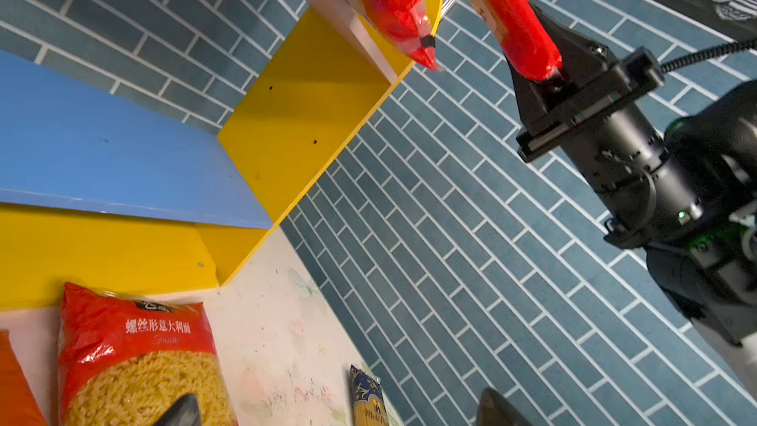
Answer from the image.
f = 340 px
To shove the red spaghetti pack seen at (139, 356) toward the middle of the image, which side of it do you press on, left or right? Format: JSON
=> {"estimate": "left"}
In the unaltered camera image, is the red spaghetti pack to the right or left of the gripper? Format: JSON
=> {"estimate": "left"}
